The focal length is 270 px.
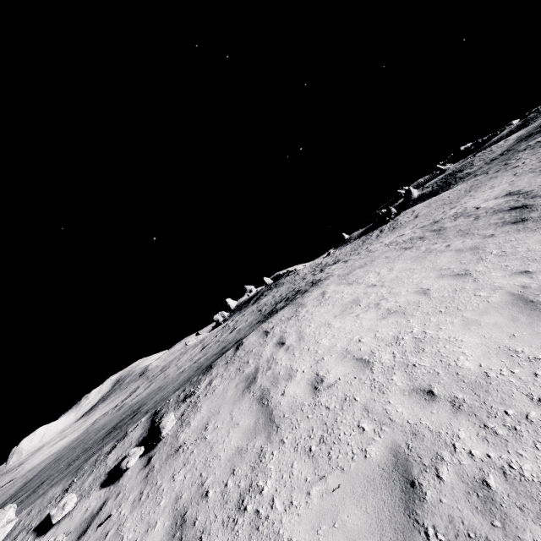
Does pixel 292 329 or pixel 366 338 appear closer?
pixel 366 338

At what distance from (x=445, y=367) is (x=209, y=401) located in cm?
540

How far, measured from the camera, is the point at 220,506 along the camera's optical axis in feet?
13.3

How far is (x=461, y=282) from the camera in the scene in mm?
6848

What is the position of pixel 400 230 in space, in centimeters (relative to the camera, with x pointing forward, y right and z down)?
(2597, 1246, -385)

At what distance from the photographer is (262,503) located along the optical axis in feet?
12.4

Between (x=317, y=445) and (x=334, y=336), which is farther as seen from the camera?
(x=334, y=336)

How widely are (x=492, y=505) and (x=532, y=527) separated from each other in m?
0.30

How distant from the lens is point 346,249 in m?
35.0

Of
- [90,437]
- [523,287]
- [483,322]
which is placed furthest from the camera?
[90,437]

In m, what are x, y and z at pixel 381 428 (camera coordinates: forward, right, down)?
(3.93, 1.61, 2.30)

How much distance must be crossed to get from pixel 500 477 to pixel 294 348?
480 centimetres

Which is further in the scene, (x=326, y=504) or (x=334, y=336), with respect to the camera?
(x=334, y=336)

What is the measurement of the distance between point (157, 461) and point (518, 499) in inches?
238

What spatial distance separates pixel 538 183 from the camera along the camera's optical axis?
1262 cm

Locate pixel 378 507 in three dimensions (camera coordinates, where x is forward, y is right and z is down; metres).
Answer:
(3.07, 1.22, 2.69)

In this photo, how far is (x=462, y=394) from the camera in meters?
3.81

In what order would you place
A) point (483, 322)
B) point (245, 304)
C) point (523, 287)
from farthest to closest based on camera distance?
point (245, 304)
point (523, 287)
point (483, 322)

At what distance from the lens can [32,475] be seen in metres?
13.2

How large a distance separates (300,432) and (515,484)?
2.77 m

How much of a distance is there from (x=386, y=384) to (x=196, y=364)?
1315 cm

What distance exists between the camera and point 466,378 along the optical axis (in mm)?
4016

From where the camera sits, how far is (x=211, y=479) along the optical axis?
15.1 feet
